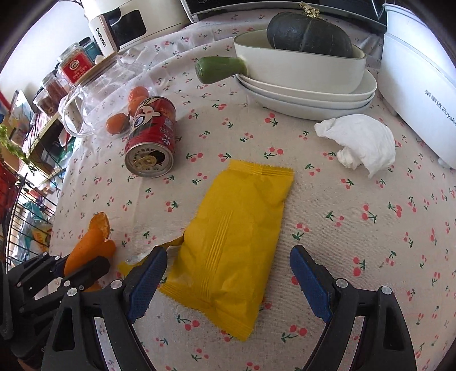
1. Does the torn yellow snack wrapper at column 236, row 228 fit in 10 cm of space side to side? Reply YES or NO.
YES
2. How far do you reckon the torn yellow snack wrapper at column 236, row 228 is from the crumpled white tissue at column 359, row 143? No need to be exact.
about 11 cm
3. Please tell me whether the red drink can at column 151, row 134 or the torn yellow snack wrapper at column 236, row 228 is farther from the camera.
the red drink can
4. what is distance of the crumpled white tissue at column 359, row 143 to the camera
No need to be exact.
about 10 cm
